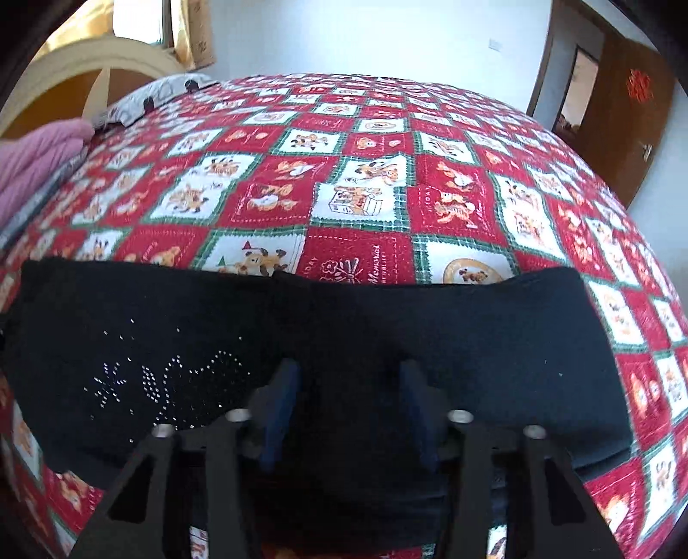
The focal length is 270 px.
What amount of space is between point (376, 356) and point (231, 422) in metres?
0.076

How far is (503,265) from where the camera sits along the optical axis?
0.603ft

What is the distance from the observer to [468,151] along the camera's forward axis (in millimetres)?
303

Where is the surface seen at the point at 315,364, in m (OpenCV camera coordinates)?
(-0.015, 0.033, 0.123)

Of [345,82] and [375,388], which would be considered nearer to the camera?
[375,388]

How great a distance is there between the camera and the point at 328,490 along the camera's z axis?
0.293 feet

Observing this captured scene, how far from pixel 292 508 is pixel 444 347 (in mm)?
103

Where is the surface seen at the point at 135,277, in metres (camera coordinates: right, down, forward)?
(-0.148, -0.013, 0.143)

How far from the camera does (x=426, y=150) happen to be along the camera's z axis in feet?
0.946

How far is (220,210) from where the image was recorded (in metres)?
0.213

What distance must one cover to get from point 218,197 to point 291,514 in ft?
0.845

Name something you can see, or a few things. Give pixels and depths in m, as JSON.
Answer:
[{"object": "rhinestone motif", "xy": [151, 384], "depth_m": 0.110}]

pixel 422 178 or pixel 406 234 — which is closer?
pixel 406 234

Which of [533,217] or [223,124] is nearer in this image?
[533,217]

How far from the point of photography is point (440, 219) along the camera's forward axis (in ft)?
0.704

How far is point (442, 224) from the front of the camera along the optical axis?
210 millimetres

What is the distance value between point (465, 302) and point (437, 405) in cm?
7.4

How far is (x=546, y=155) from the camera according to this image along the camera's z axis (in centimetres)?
40.3
